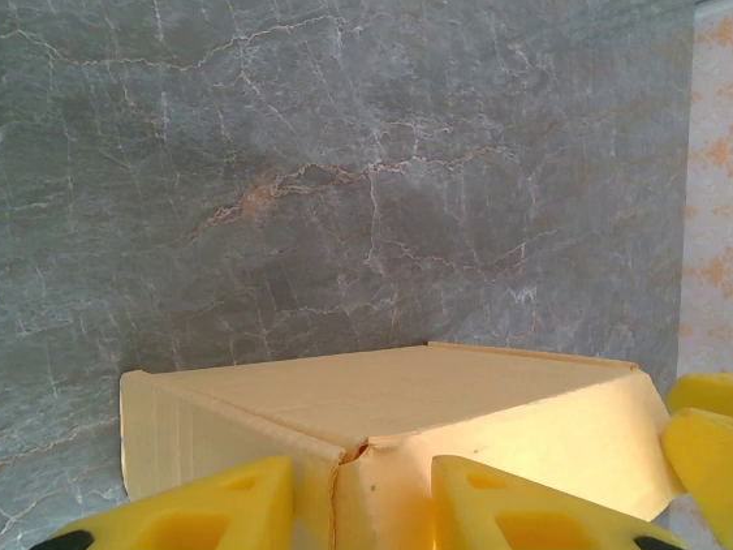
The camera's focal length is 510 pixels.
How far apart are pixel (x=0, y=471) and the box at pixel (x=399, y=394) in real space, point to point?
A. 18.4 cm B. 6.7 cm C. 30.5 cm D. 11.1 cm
D
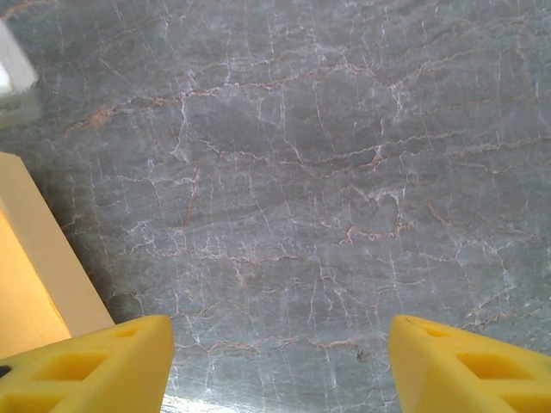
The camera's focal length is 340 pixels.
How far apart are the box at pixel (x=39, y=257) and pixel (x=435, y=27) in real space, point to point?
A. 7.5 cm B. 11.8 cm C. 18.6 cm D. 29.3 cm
D
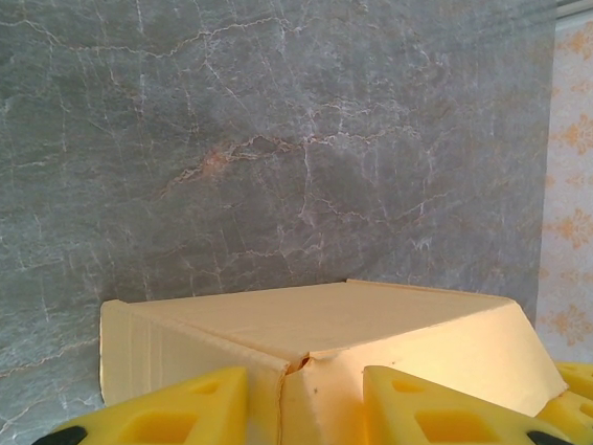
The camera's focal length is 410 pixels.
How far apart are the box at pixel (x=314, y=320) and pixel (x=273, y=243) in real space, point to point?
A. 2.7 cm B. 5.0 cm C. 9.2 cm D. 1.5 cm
C
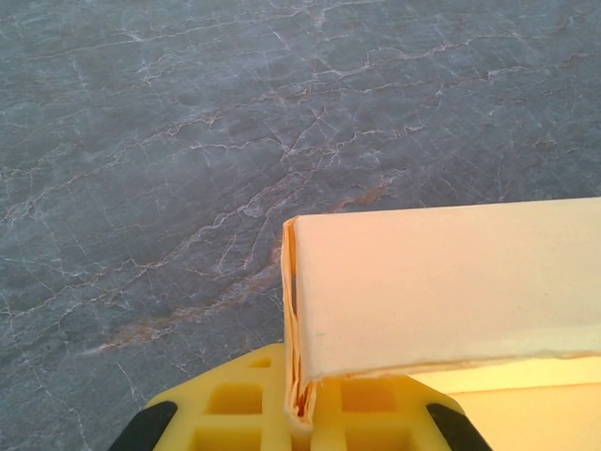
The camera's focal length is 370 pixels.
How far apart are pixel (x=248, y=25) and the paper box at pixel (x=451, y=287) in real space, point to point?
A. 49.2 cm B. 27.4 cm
B
